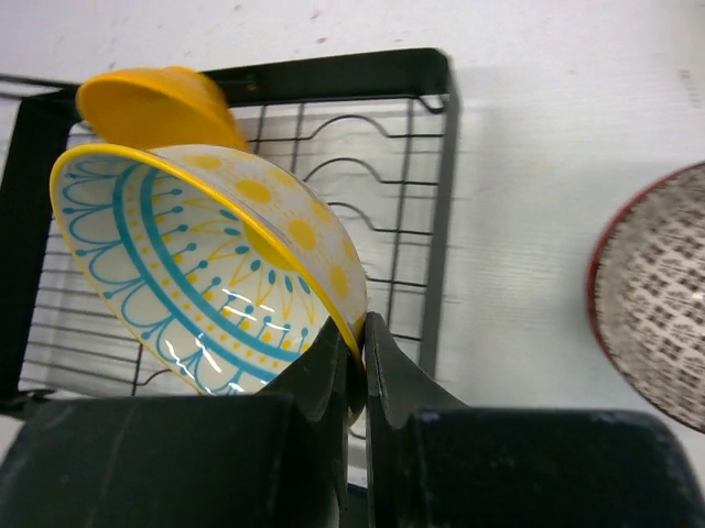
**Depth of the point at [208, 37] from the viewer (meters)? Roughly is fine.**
0.42 meters

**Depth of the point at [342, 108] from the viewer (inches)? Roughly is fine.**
14 inches

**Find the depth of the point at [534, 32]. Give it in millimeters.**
309 millimeters

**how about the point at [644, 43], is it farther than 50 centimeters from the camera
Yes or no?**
No

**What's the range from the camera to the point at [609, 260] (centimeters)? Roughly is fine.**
19 centimeters

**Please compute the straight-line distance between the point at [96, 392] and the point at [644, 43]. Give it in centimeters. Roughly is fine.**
52 centimeters

